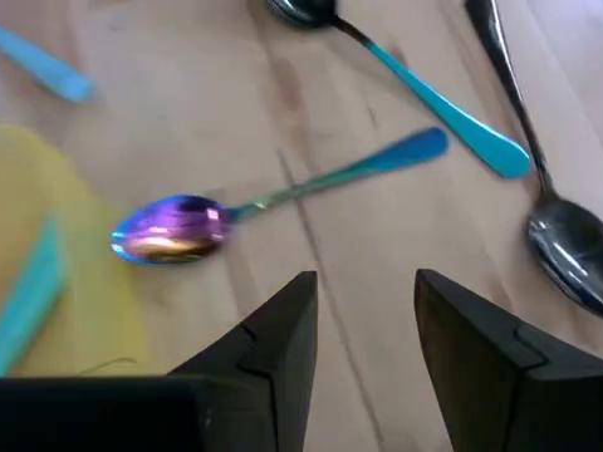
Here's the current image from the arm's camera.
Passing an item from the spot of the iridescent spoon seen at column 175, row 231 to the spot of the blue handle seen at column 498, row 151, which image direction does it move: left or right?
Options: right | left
right
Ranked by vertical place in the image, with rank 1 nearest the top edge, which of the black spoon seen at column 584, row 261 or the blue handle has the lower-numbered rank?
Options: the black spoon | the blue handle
the blue handle
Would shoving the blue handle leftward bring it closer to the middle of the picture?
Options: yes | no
yes
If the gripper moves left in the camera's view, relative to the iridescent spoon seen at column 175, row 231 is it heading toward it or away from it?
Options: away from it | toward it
toward it
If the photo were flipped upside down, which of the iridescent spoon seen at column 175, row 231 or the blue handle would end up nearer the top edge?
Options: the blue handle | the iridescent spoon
the iridescent spoon
